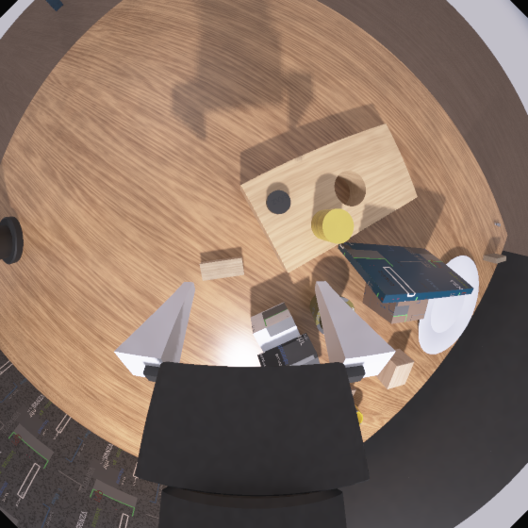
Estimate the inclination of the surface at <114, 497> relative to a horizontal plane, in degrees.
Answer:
90°
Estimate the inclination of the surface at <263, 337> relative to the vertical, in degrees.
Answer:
90°
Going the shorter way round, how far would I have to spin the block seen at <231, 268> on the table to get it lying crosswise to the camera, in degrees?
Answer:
7°
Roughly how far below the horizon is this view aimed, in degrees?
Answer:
77°
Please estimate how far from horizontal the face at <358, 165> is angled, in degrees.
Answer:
0°
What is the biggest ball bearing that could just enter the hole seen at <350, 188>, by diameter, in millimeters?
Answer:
44 millimetres
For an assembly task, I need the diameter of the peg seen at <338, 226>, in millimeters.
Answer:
36 millimetres
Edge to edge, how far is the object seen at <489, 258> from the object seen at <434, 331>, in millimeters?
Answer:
54 millimetres
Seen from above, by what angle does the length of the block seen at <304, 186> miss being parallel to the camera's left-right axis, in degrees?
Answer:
28°
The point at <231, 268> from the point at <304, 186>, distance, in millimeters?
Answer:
133 millimetres
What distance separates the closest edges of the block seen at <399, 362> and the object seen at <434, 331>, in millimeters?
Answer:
40 millimetres
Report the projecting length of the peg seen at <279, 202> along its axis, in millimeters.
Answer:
9 millimetres
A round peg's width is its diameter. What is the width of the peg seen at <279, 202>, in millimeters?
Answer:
26 millimetres
